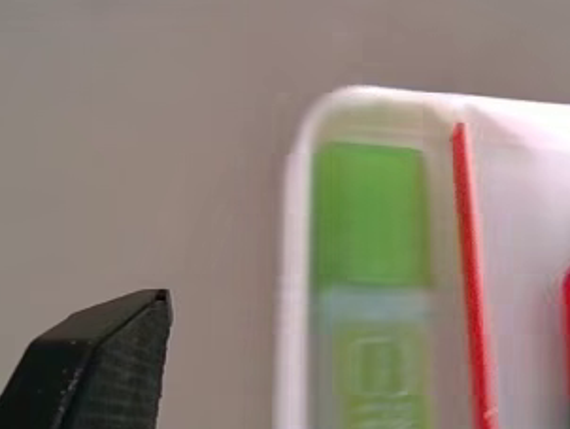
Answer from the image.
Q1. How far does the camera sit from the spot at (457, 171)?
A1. 19.0 cm

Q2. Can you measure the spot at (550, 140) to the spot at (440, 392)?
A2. 7.4 cm

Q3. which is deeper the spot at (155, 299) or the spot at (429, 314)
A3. the spot at (429, 314)

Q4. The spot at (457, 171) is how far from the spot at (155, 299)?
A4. 11.2 cm

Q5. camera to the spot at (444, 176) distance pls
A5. 19.1 cm

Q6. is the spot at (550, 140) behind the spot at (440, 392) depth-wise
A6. yep

